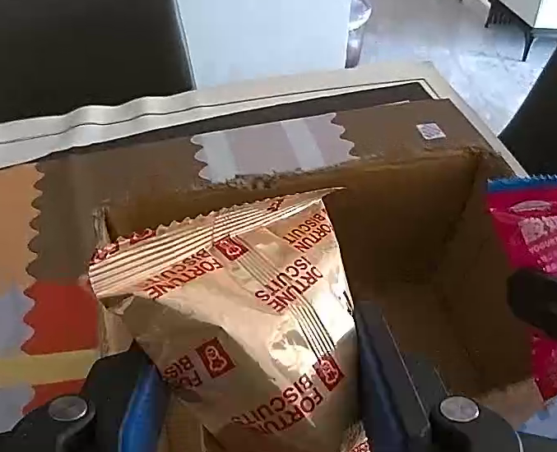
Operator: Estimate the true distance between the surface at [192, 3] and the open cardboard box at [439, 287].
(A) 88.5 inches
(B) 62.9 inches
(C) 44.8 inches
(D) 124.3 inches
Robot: C
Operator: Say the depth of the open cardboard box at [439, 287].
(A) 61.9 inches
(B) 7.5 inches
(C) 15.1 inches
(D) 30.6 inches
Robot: C
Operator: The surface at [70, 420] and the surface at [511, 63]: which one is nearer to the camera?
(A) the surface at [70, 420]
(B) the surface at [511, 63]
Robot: A
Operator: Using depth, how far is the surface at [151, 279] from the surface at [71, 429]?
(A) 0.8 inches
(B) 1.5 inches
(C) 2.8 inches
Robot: B
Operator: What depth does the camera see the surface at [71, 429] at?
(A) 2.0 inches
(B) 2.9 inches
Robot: B
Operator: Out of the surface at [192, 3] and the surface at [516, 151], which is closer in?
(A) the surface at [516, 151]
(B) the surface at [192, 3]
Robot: A
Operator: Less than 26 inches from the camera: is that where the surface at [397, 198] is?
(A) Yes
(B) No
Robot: A
